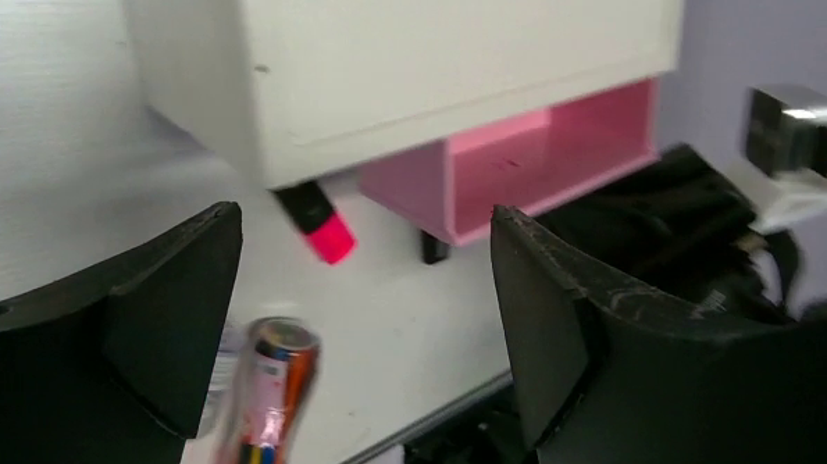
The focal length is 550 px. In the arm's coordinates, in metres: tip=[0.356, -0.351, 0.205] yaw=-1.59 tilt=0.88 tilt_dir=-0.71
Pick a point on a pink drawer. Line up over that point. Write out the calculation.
Pink drawer: pixel (546, 157)
Going straight down, the gripper lands at: (163, 118)
Error right in the image ≈ 0.168 m
Error up in the image ≈ -0.022 m
Image right, in the arm's axes = (cos(yaw), sin(yaw)) = (cos(-1.59), sin(-1.59)) = (-0.019, -1.000)
Image up, in the arm's axes = (-sin(yaw), cos(yaw)) = (1.000, -0.019)
Move = error right × image right + error up × image up = 0.168 × (-0.019, -1.000) + (-0.022) × (1.000, -0.019) = (-0.025, -0.168) m
New position = tip + move = (0.356, -0.351) + (-0.025, -0.168) = (0.331, -0.519) m
Distance to move = √((-0.025)² + (-0.168)²) = 0.170 m
Lined up already (within 0.02 m)? 0.170 ≥ 0.02, so no
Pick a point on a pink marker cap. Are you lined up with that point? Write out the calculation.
Pink marker cap: pixel (321, 232)
Going straight down, the gripper lands at: (163, 118)
Error right in the image ≈ 0.089 m
Error up in the image ≈ -0.082 m
Image right, in the arm's axes = (cos(yaw), sin(yaw)) = (cos(-1.59), sin(-1.59)) = (-0.019, -1.000)
Image up, in the arm's axes = (-sin(yaw), cos(yaw)) = (1.000, -0.019)
Move = error right × image right + error up × image up = 0.089 × (-0.019, -1.000) + (-0.082) × (1.000, -0.019) = (-0.084, -0.087) m
New position = tip + move = (0.356, -0.351) + (-0.084, -0.087) = (0.272, -0.438) m
Distance to move = √((-0.084)² + (-0.087)²) = 0.121 m
Lined up (within 0.02 m)? 0.121 ≥ 0.02, so no
